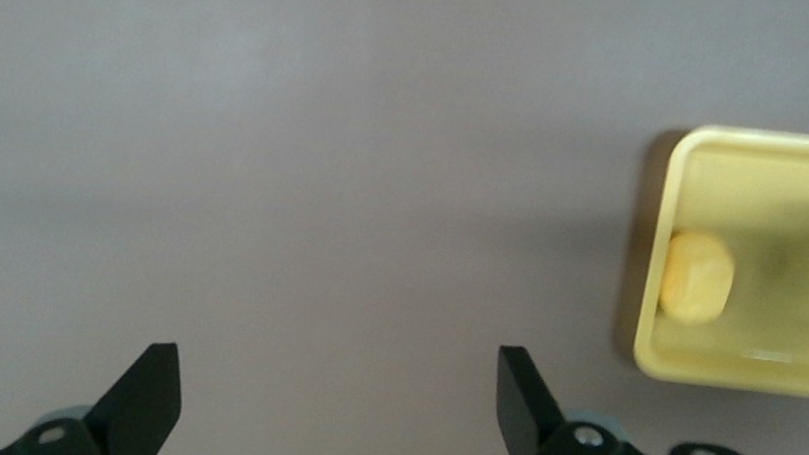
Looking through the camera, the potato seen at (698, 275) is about 522 millimeters away.
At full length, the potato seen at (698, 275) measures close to 93 millimeters.
